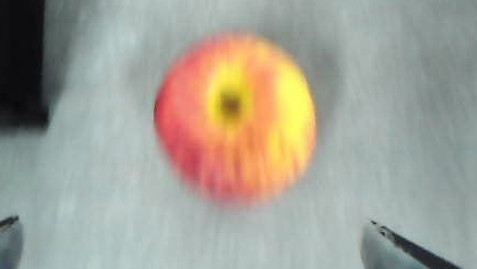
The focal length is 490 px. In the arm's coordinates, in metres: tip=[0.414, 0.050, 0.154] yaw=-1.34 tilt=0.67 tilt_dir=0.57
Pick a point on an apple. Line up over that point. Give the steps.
Apple: pixel (234, 114)
Where the gripper would land: (269, 260)
Offset right in the image ≈ -0.005 m
Offset up in the image ≈ 0.059 m
Image right, in the arm's axes = (cos(yaw), sin(yaw)) = (cos(-1.34), sin(-1.34)) = (0.229, -0.973)
Image up, in the arm's axes = (-sin(yaw), cos(yaw)) = (0.973, 0.229)
Move = offset right × image right + offset up × image up = -0.005 × (0.229, -0.973) + 0.059 × (0.973, 0.229) = (0.056, 0.018) m
Target = tip + move = (0.414, 0.050) + (0.056, 0.018) = (0.470, 0.068) m
Distance to move = √(0.056² + 0.018²) = 0.059 m
Lined up to begin with (within 0.02 m)? 0.059 ≥ 0.02, so no
